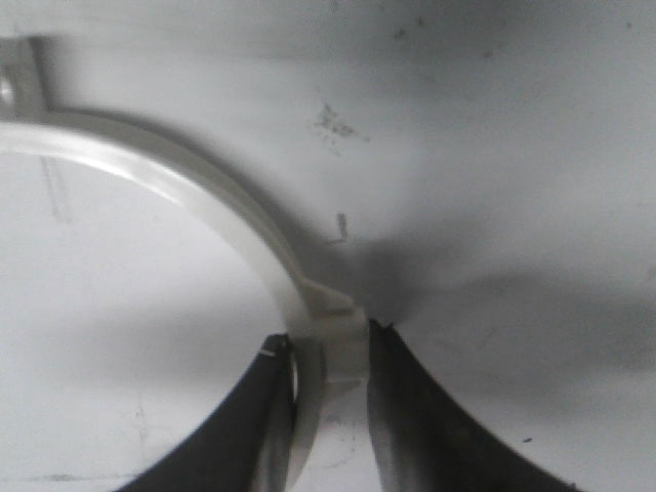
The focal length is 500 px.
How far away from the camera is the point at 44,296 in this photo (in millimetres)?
128

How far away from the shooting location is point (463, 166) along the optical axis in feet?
0.406

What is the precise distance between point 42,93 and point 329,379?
9.3 cm

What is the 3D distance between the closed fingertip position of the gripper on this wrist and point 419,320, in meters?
0.031

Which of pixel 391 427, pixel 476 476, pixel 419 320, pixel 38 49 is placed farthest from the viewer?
pixel 419 320

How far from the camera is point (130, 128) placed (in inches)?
4.49

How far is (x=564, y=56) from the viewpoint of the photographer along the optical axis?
0.117 meters

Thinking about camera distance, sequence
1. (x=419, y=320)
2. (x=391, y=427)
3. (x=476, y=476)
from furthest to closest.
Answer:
(x=419, y=320) → (x=391, y=427) → (x=476, y=476)

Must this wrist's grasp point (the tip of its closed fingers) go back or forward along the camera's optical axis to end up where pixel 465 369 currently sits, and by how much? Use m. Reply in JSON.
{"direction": "forward", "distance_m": 0.025}

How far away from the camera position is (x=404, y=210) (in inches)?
4.96

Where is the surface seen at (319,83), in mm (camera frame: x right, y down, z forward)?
(-1, -34, 115)

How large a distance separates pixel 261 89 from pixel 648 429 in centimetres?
14.9

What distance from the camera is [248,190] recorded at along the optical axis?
0.122 metres

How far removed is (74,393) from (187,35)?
0.320ft

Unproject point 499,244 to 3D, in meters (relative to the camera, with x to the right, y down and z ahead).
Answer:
(0.045, 0.003, 0.131)

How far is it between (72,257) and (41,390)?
1.56 inches

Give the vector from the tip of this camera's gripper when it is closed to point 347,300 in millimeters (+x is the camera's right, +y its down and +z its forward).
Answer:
(3, -15, 11)

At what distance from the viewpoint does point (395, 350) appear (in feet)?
0.332

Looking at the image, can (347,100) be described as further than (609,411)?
No

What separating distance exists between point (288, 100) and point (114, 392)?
9.0 cm

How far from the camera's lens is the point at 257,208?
12.2cm

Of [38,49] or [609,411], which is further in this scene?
[609,411]

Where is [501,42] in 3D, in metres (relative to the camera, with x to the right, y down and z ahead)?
(0.040, -0.044, 0.116)

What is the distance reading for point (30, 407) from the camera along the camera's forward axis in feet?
0.451

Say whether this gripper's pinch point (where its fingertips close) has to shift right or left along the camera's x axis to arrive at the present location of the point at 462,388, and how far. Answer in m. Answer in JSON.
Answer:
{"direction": "right", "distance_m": 0.036}

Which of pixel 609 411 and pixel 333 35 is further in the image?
pixel 609 411

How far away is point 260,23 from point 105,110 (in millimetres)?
40
